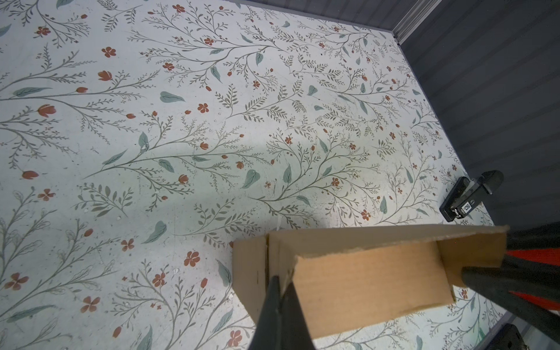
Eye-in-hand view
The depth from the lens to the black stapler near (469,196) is 39.7 centimeters.
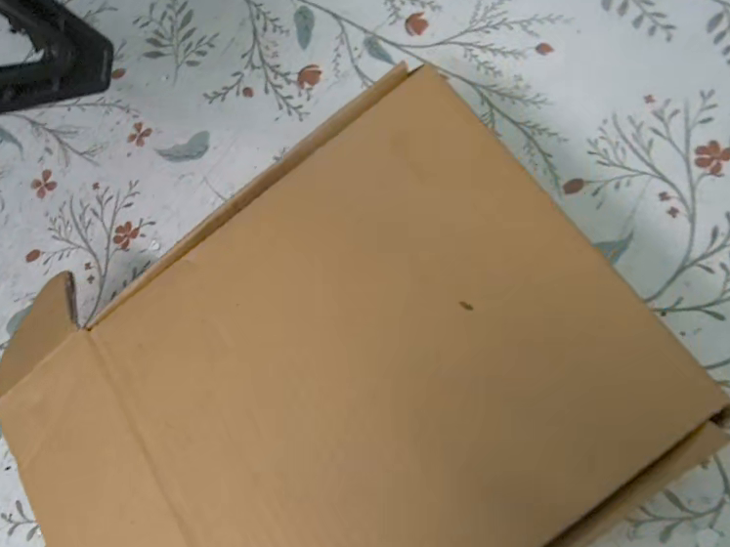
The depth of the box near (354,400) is 20.6 centimeters.
